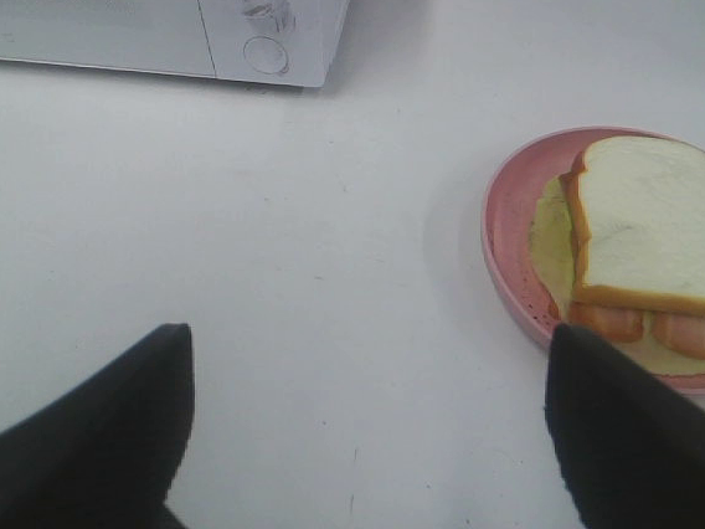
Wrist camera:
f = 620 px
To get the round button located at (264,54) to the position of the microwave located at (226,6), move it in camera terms 0.024 m left, 0.028 m up and 0.030 m back.
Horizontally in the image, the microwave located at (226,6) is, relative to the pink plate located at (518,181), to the left.
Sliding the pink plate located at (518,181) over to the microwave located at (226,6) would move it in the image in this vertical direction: up.
